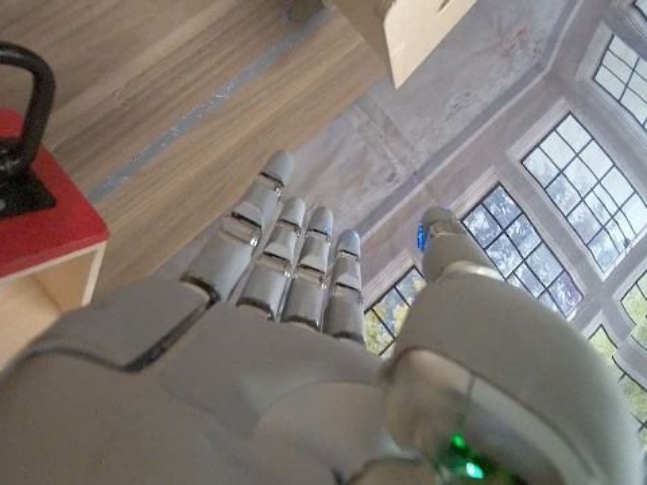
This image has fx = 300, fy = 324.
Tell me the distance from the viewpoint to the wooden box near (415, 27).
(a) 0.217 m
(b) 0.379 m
a
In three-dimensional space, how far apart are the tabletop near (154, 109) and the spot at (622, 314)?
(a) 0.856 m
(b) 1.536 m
a
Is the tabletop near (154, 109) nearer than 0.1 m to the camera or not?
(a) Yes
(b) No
b
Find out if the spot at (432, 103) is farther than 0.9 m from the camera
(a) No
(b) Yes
a
